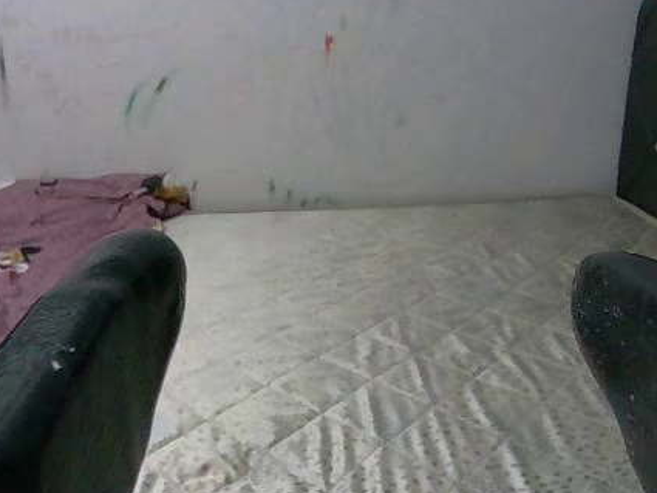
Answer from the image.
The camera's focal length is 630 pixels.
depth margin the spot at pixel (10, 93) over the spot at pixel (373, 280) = 26.3 cm
